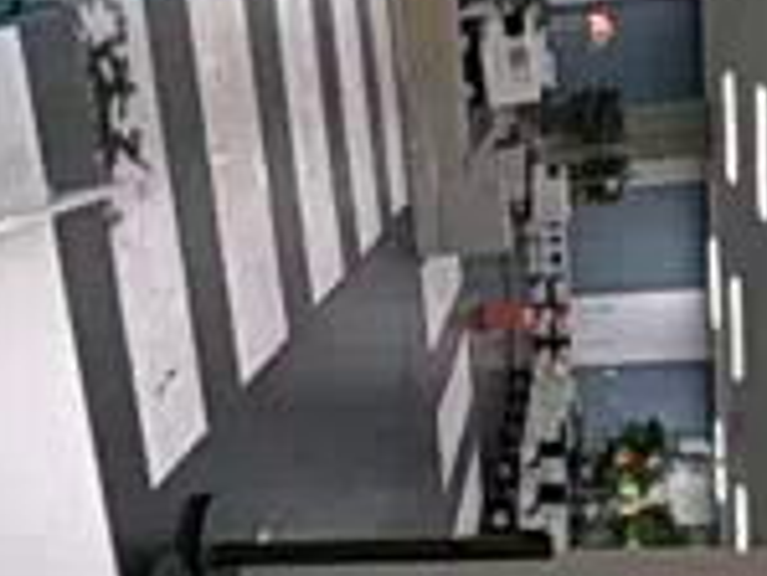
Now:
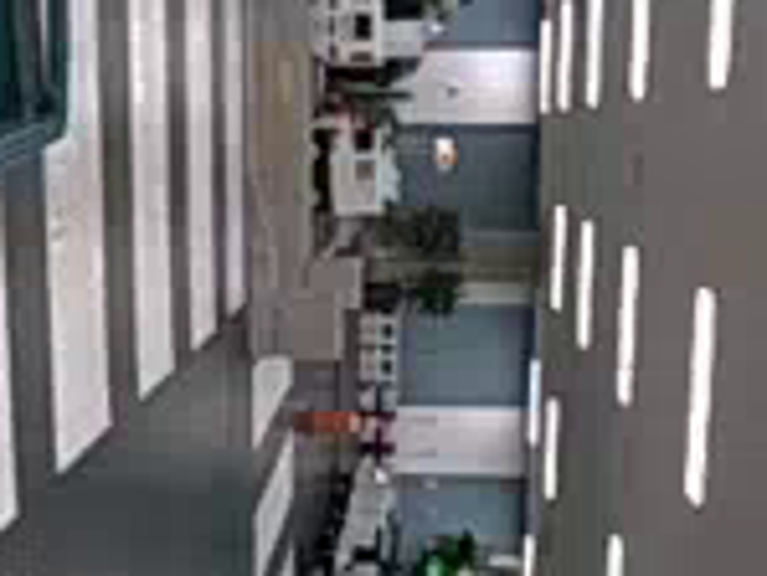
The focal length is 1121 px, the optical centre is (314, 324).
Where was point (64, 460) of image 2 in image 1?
[247, 371]
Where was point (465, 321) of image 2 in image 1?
[634, 204]
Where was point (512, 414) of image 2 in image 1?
[691, 296]
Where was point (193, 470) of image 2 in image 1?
[373, 374]
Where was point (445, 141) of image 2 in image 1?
[599, 17]
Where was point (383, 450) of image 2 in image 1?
[559, 342]
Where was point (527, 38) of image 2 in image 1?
out of view
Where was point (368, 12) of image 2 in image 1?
out of view
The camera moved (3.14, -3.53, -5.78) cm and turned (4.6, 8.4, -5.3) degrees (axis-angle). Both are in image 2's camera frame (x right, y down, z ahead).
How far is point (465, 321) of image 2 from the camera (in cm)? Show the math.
Same point in image 1: (634, 204)
Lens distortion: small
With the camera's turn undone = (634, 204) rotated by (-4.6, -8.4, 5.3) degrees = (467, 318)
Disparity in y = 318 - 321 = -3 px, too small to triangulate
Estimated depth ~ 1124.8 cm
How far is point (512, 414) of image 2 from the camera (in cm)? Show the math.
Same point in image 1: (691, 296)
Lens distortion: small
With the camera's turn undone = (691, 296) rotated by (-4.6, -8.4, 5.3) degrees = (513, 412)
Disparity in y = 412 - 414 = -2 px, too small to triangulate
Estimated depth ~ 1121.2 cm
